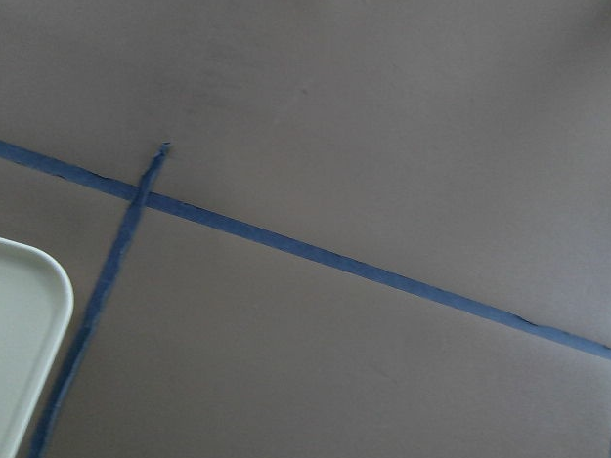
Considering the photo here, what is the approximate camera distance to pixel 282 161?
317 millimetres

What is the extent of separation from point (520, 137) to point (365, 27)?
0.508ft

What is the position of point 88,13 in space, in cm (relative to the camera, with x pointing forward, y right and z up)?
(29.7, -14.2, 14.1)

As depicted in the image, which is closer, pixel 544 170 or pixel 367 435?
pixel 367 435

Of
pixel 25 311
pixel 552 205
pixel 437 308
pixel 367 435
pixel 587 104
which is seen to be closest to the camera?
pixel 25 311

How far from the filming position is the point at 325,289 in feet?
1.021

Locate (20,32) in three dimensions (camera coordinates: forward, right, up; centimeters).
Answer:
(28.4, -17.9, 12.3)

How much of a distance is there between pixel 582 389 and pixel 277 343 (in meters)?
0.248

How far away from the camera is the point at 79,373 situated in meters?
0.264

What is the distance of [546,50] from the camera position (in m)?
0.396

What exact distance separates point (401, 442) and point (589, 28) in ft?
1.299

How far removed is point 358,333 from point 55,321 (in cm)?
18.9

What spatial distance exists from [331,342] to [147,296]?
12.4 cm

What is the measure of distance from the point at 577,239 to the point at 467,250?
0.105 meters

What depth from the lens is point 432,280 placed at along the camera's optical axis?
334 millimetres

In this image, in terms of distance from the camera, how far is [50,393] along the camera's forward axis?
25.8 cm

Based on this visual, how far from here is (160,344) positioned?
278mm

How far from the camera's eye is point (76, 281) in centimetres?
27.1

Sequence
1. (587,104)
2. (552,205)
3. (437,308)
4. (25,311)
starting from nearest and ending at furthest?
1. (25,311)
2. (437,308)
3. (552,205)
4. (587,104)

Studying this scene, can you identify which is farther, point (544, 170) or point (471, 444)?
point (544, 170)

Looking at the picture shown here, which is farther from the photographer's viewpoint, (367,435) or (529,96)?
(529,96)

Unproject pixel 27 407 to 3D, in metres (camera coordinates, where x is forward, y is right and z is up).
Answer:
(0.247, -0.152, -0.098)

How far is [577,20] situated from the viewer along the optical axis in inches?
16.19
